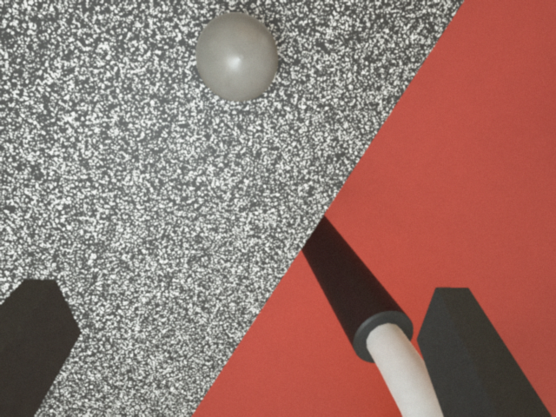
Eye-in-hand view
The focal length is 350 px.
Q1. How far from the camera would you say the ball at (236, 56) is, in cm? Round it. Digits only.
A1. 28

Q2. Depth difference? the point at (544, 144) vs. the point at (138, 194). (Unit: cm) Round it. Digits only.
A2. 104

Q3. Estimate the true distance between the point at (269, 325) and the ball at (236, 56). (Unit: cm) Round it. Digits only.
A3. 135

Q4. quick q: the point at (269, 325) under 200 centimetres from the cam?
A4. yes

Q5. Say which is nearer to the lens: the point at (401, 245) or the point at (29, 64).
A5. point at (29, 64)

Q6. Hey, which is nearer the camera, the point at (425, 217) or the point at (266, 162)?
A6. point at (266, 162)

